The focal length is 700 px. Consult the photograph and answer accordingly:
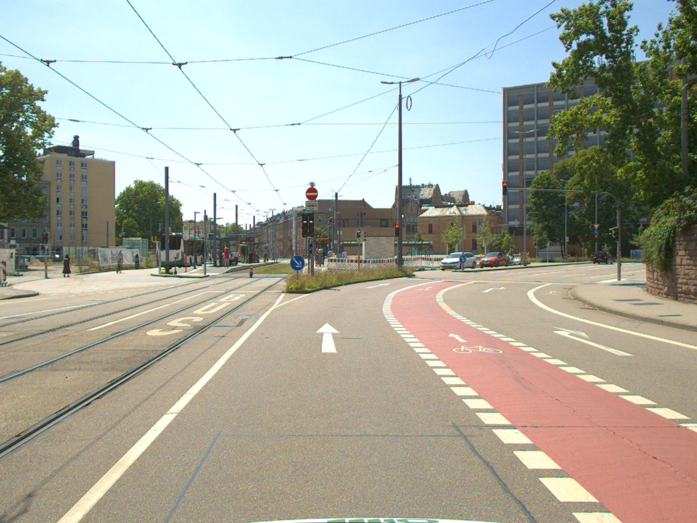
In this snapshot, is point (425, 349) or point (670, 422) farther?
point (425, 349)

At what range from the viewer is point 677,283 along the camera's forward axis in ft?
78.7

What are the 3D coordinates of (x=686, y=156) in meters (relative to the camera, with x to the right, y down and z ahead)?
(16.48, -4.89, 34.34)

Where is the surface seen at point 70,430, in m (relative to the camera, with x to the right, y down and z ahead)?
(-2.53, 1.46, 6.39)

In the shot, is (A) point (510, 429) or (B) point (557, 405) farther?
(B) point (557, 405)

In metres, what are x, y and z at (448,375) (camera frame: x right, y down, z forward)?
(1.34, 1.46, 9.46)

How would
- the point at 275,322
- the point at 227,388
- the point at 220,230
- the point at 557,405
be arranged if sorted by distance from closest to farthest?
the point at 557,405, the point at 227,388, the point at 275,322, the point at 220,230

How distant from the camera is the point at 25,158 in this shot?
71831 mm

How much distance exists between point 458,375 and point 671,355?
453cm

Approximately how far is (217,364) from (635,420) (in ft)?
19.2

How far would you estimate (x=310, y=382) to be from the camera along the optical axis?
8.92 m

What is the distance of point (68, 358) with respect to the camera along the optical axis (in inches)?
431

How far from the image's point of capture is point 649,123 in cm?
3504

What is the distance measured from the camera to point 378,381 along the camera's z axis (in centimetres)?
901

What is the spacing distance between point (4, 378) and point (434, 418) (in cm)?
571

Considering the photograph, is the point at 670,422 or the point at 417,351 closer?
the point at 670,422

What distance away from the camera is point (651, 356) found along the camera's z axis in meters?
11.4

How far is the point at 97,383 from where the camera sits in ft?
29.0

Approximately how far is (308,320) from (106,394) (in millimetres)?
9182

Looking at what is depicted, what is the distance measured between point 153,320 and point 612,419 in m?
12.3

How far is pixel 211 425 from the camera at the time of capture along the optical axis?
262 inches

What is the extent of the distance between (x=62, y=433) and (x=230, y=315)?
1199cm

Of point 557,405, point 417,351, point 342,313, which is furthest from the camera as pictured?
point 342,313
